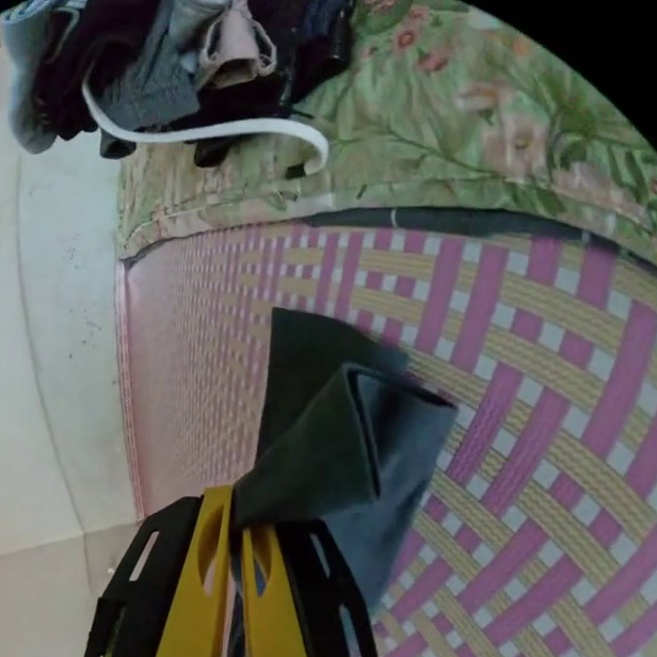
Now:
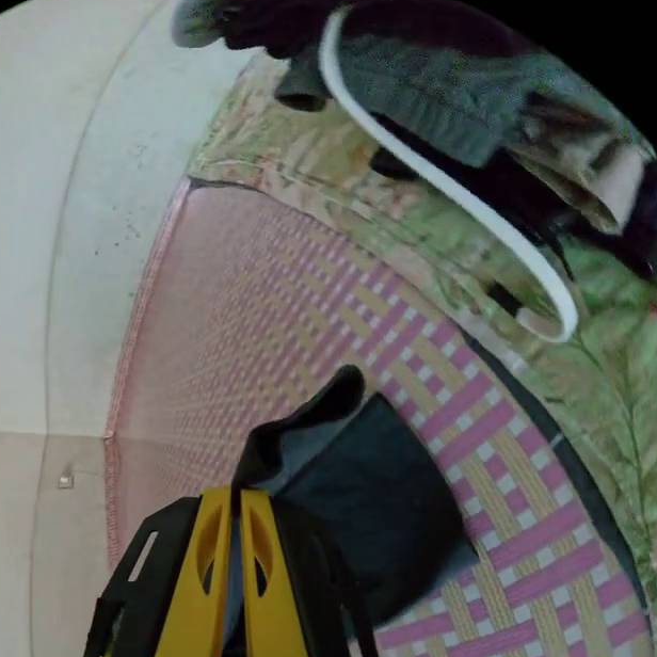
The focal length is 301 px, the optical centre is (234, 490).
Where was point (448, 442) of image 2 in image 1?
[336, 298]
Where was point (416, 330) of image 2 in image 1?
[281, 249]
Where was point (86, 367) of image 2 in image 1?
[99, 460]
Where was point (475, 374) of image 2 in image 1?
[326, 239]
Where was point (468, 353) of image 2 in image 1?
[315, 231]
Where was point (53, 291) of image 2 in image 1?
[47, 401]
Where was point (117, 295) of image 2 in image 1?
[103, 387]
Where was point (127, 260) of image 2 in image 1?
[99, 353]
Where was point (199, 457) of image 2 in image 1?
[202, 478]
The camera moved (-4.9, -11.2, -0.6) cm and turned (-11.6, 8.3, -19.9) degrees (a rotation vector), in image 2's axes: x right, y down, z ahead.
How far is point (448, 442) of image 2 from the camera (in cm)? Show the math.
Same point in image 1: (336, 298)
Lens distortion: too large to triangulate
Estimated depth ≈ 17.4 cm
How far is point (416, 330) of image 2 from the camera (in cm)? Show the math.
Same point in image 1: (281, 249)
Lens distortion: too large to triangulate
Estimated depth ≈ 19.1 cm
